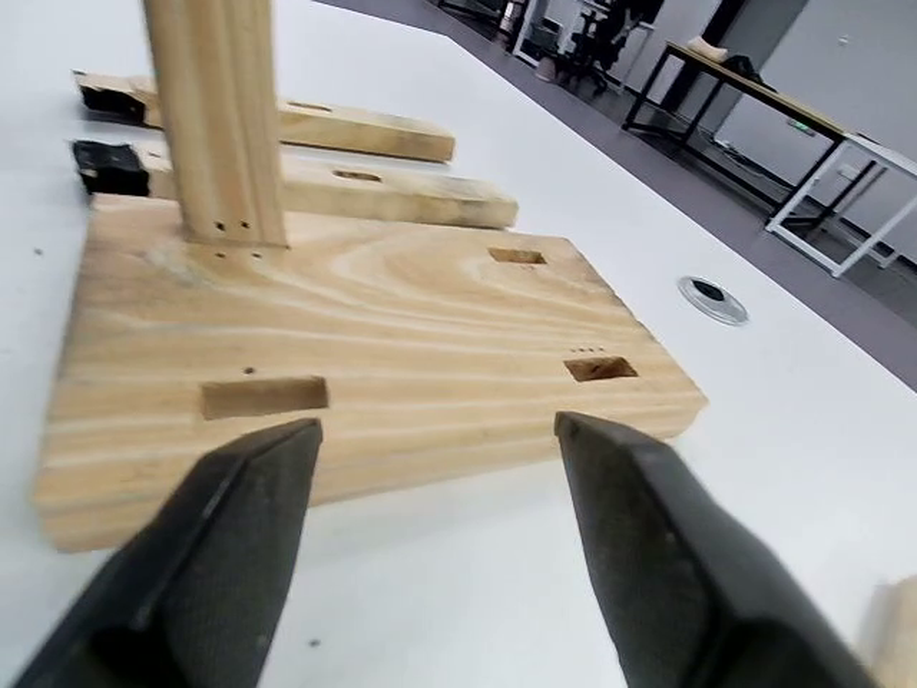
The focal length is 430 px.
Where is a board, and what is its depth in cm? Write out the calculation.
Pixel: (437, 344)
Edges: (57, 380), (596, 274)
Span in the image = √((596 - 57)² + (380 - 274)²) = 549 px
Physical span ≈ 24.4 cm
Depth = focal length · physical span / span in the image = 430 · 24.4 / 549 = 19.1 cm
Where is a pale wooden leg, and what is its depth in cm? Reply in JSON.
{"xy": [211, 43], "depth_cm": 13.8}
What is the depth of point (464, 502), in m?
0.166
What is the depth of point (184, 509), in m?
0.060
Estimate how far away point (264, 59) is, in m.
0.147
